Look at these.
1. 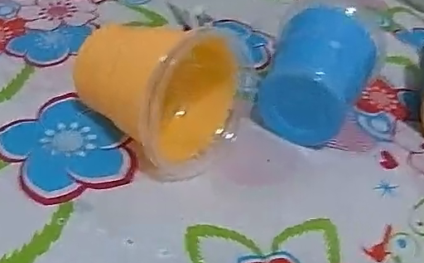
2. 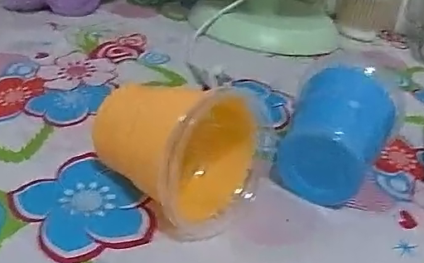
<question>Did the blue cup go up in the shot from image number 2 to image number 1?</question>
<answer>yes</answer>
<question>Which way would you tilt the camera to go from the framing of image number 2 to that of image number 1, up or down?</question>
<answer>down</answer>
